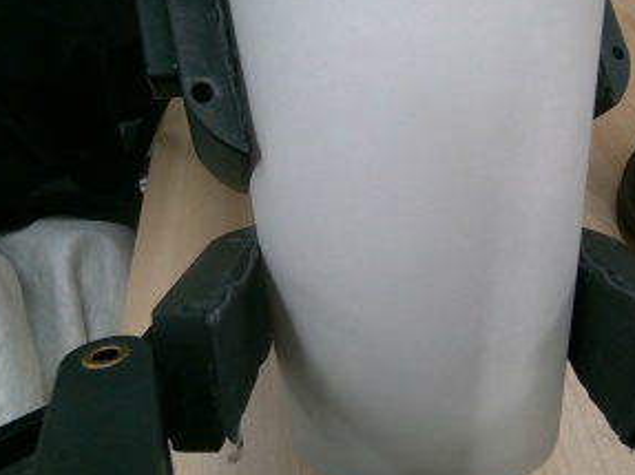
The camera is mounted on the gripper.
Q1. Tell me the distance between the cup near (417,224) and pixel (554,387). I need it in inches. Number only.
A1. 1.7

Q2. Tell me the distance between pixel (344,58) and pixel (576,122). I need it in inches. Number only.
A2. 1.4

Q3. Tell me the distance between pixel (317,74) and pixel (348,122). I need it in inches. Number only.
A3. 0.3

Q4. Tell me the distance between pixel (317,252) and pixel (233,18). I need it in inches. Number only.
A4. 1.5

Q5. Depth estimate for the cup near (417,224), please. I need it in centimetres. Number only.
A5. 6.5

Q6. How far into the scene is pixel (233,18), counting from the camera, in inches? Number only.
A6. 2.9

